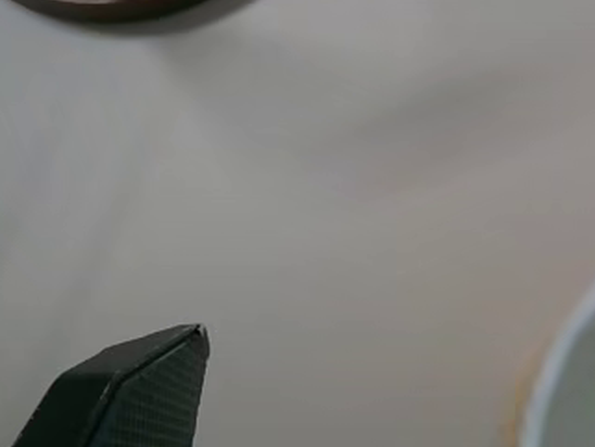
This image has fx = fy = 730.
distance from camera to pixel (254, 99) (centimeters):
19.6
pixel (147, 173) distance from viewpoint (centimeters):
19.3
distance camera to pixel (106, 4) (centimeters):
19.7
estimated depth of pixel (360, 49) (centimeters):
19.8
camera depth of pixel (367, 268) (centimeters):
18.3
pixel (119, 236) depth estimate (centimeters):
18.9
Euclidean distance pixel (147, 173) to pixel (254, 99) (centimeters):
3.4
